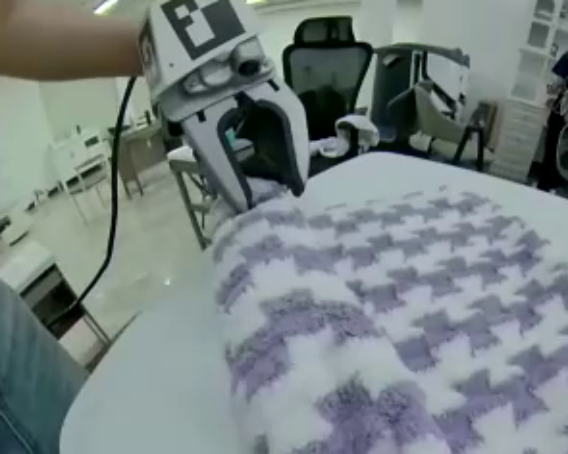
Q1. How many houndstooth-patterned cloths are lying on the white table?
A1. Just one.

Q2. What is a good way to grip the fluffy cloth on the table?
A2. Pinch a folded edge gently, then lift slowly.

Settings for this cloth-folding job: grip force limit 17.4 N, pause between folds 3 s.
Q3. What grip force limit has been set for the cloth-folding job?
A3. The grip force limit is set to 17.4 N.

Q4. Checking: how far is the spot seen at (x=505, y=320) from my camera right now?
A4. Around 162 mm.

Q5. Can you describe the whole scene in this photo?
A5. A gripper with a black-and-white square marker on top is at the edge of a soft, patterned purple and white cloth on a white table. Behind it is a bright room with a pale, shiny floor, a dark mesh-backed office chair and other furniture. A bare arm and some blue denim show at the left side.

